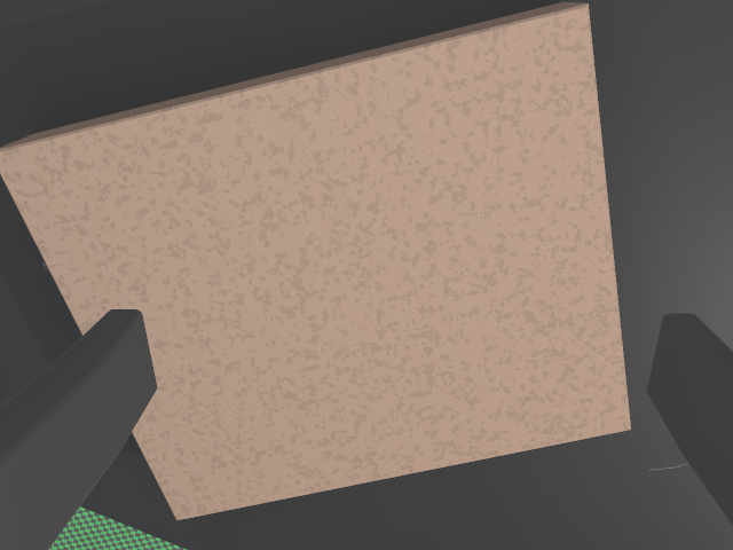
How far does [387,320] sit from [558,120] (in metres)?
0.094

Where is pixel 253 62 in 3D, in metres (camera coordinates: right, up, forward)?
(-0.041, 0.077, 0.231)

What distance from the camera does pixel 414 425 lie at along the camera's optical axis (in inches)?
10.14

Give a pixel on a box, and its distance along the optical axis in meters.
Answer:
[349, 260], 0.228 meters

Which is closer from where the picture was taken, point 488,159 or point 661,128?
point 488,159

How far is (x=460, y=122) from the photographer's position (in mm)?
207

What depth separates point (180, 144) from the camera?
21.3cm

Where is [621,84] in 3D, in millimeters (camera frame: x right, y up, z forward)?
(95, 71, 230)

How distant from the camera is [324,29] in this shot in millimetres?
226

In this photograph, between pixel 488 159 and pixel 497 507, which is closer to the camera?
pixel 488 159

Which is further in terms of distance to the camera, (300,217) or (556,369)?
(556,369)

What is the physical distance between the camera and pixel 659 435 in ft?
0.970

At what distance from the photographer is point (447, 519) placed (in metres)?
0.320

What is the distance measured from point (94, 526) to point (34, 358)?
1.336 m

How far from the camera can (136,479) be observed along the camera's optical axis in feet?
1.026

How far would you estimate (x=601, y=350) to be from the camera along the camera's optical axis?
0.241 meters

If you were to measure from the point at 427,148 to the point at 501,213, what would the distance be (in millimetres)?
35

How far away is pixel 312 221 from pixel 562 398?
0.123 meters
